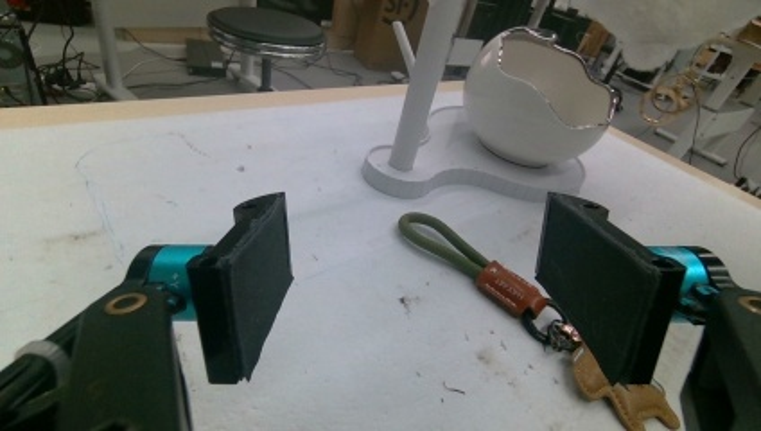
Assuming the keychain near (638, 399) stays put, should the white egg-shaped bowl near (541, 108) be carried down or up in the picture to reach it?
Down.
Is the width of the white egg-shaped bowl near (541, 108) over 20cm?
Nope.
Would getting the keychain near (638, 399) to the white egg-shaped bowl near (541, 108) involve moving it closer to the camera or farther from the camera?
Farther.
